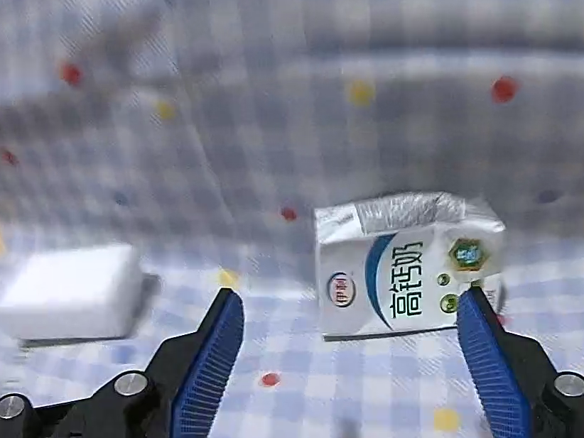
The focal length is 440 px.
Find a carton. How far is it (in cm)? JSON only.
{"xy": [408, 266], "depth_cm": 23.5}
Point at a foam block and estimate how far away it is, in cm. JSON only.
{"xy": [72, 293], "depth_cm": 23.3}
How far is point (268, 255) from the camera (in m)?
0.288
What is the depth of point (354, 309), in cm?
23.8
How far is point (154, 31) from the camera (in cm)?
20.3
